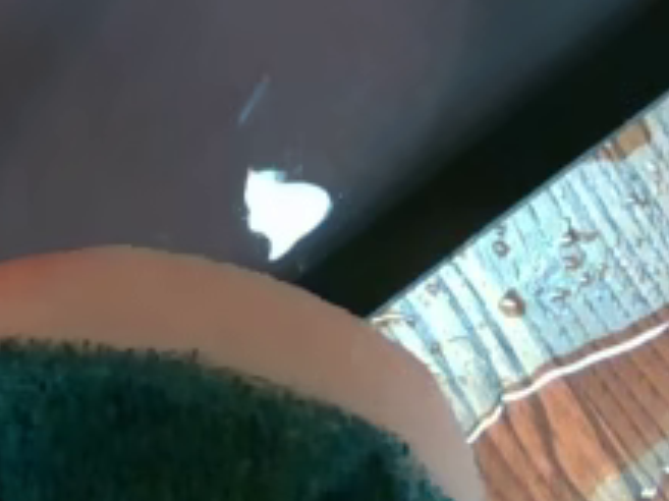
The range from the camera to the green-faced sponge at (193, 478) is 7.9cm.
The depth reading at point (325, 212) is 23.4cm.
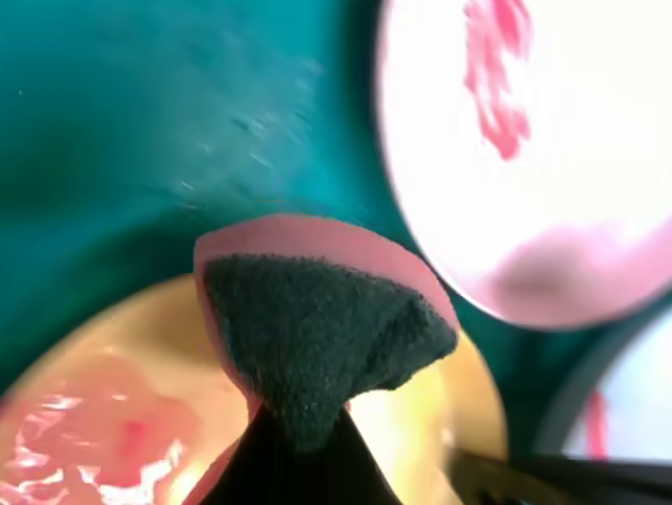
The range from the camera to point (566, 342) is 22.4cm.
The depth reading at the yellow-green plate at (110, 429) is 14.7cm.
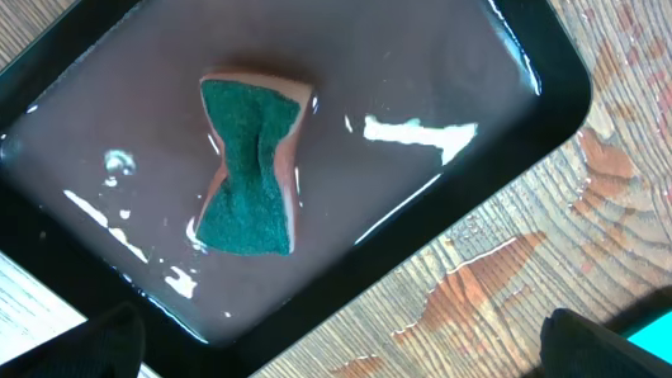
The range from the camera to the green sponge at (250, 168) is 21.0cm.
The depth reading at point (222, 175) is 22.1cm.
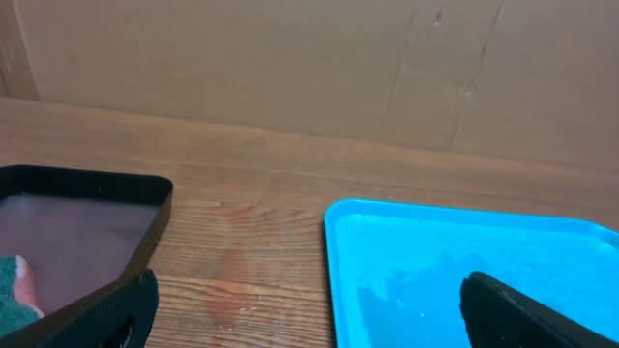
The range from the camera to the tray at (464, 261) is 35.9cm.
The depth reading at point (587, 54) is 54.2cm.
